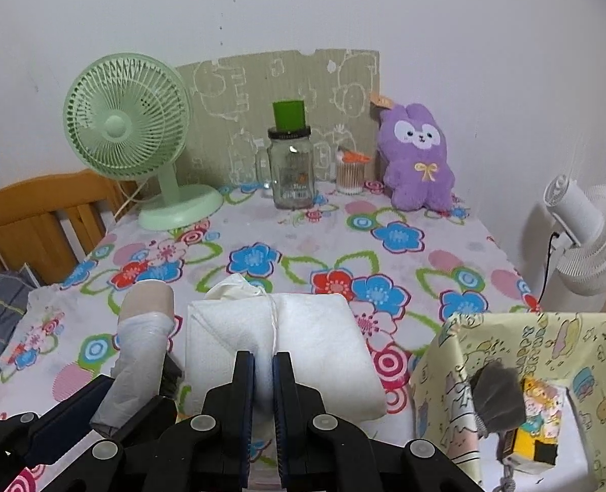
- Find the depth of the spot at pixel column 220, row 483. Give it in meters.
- 0.056 m
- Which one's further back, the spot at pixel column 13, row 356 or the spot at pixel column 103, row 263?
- the spot at pixel column 103, row 263
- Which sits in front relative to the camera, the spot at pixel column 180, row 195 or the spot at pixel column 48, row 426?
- the spot at pixel column 48, row 426
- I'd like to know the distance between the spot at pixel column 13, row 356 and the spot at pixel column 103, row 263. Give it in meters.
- 0.220 m
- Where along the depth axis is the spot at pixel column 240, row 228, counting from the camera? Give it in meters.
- 0.499 m
